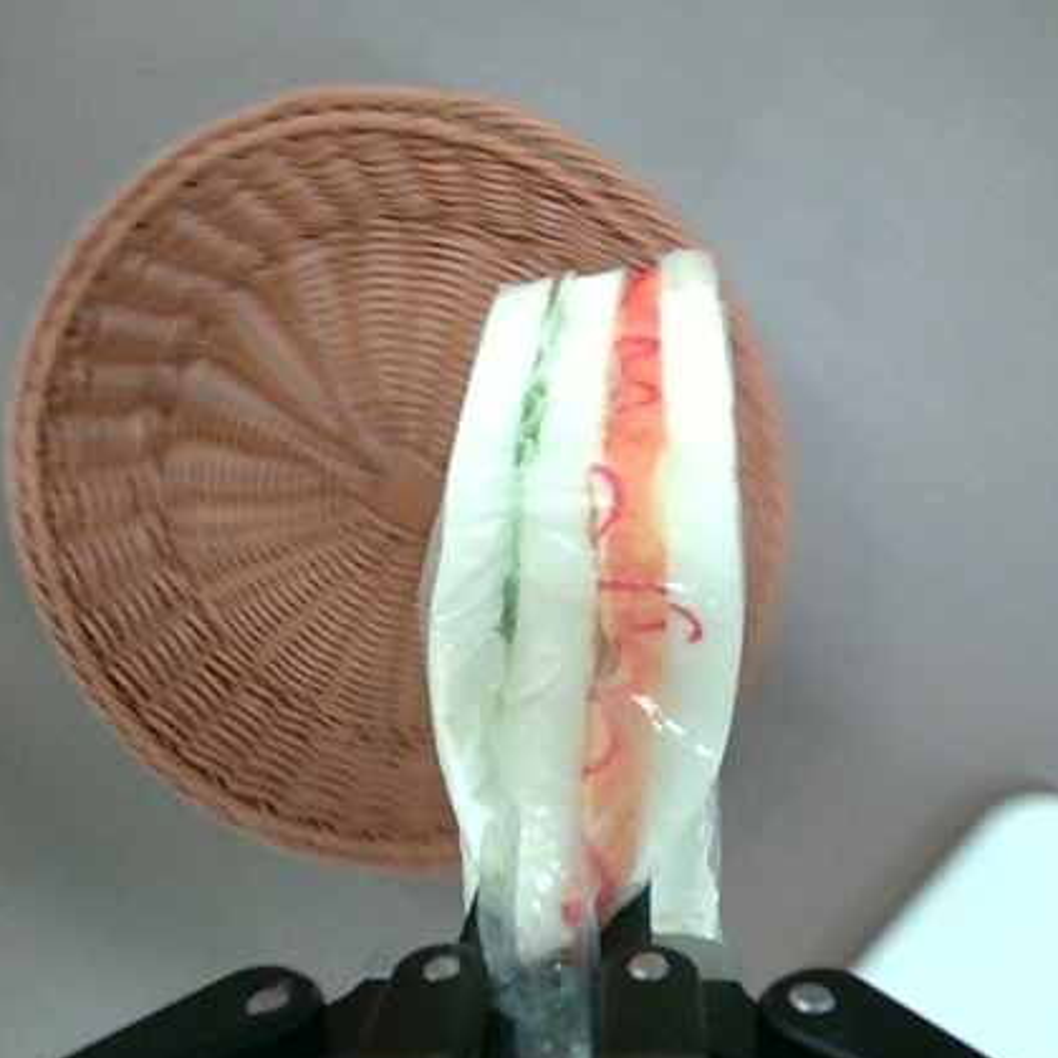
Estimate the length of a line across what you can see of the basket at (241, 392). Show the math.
True span ≈ 27.8 cm
Opposite edges: (171, 784), (438, 95)
Apparent span = √((438 − 171)² + (784 − 95)²) = 739 px
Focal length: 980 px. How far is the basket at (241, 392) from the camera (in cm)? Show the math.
Depth = focal length × true span ÷ apparent span = 980 × 27.8 ÷ 739 = 36.9 cm
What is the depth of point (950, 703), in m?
0.426
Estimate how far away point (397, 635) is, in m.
0.415
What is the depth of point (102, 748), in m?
0.443
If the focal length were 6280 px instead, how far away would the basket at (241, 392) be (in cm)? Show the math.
Depth = focal length × true span ÷ apparent span = 6280 × 27.8 ÷ 739 = 236.2 cm
